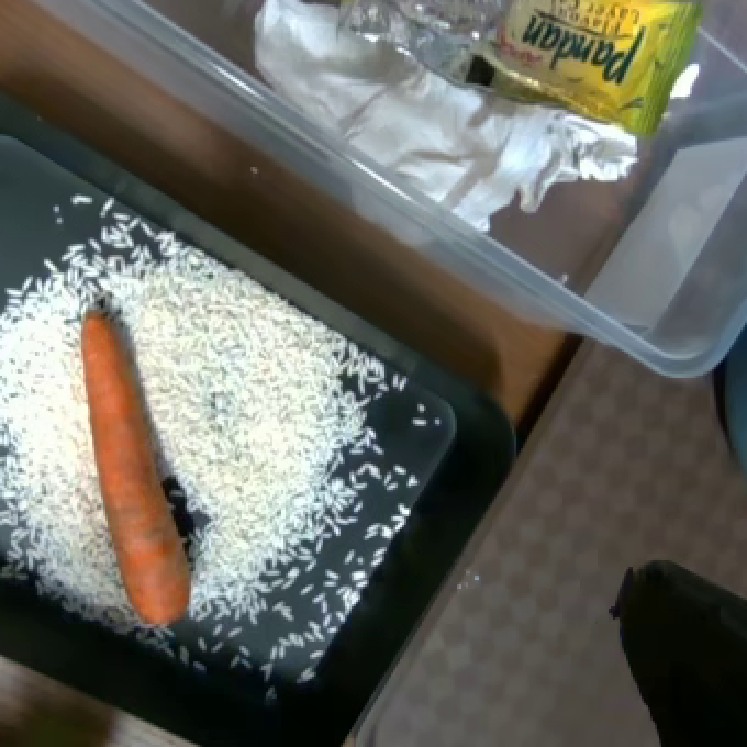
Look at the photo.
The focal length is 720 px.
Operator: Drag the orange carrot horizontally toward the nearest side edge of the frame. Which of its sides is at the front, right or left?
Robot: Left
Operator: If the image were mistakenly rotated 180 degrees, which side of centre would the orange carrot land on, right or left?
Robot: Right
